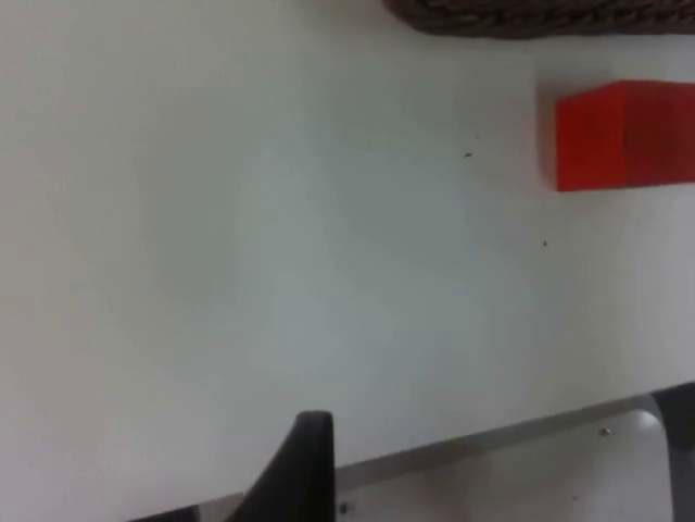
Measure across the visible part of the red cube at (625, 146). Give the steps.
True size ≈ 5.0 cm
Endpoints: (624, 80), (626, 186)
Apparent size = sqrt((626 - 624)^2 + (186 - 80)^2) = 106 px
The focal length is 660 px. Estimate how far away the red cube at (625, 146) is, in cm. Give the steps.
Depth = focal length * true size / apparent size = 660 * 5.0 / 106 = 31.1 cm
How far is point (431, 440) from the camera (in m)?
0.342
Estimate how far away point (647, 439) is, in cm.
39.6
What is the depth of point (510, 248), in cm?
35.4
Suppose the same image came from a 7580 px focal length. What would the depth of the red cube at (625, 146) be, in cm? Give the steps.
Depth = focal length * true size / apparent size = 7580 * 5.0 / 106 = 357.5 cm
